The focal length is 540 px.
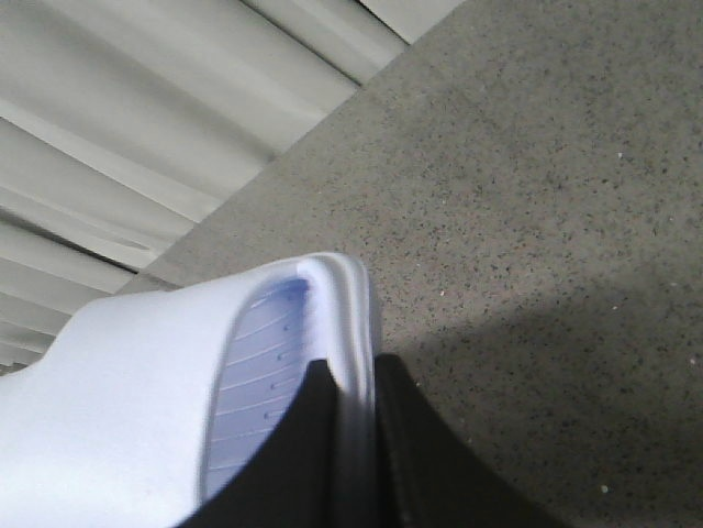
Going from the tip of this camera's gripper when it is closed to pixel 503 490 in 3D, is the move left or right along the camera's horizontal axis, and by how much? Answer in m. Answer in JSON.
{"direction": "right", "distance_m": 0.018}

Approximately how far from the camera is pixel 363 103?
0.578 meters

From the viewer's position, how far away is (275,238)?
606mm

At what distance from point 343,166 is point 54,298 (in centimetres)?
78.8

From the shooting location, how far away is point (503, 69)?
0.420 m

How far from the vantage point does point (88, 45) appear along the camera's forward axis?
0.610m

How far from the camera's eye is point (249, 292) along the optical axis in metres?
0.154

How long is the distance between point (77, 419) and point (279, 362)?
62 mm

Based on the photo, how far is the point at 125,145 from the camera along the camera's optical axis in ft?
2.256

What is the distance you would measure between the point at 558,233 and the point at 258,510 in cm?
28.6

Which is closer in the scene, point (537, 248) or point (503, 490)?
point (503, 490)

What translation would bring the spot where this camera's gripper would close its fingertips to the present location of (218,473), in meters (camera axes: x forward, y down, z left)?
(0.034, 0.030, 0.039)

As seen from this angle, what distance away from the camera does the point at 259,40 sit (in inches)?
22.19

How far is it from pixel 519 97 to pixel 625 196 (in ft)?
0.429

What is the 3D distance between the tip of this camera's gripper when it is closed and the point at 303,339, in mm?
28

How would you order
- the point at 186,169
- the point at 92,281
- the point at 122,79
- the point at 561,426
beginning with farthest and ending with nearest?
1. the point at 92,281
2. the point at 186,169
3. the point at 122,79
4. the point at 561,426

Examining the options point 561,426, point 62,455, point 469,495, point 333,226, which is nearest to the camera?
point 469,495

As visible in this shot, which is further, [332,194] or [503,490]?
[332,194]

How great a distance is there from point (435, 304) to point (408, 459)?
0.971 feet

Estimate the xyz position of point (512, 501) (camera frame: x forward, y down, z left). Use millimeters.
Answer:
(66, 30, -19)

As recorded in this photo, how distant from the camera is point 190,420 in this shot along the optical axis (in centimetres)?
13.8

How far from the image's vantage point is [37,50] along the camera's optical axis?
23.46 inches

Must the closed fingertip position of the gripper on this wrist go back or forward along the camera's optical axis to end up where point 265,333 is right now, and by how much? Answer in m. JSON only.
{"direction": "forward", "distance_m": 0.044}

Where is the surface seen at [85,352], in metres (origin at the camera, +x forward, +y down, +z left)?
(0.177, 0.033, 0.088)

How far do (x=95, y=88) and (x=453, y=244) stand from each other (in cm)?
48.6

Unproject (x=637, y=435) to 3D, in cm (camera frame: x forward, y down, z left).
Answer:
(23.9, 8.0, -12.4)

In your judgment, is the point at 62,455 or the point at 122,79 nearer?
the point at 62,455
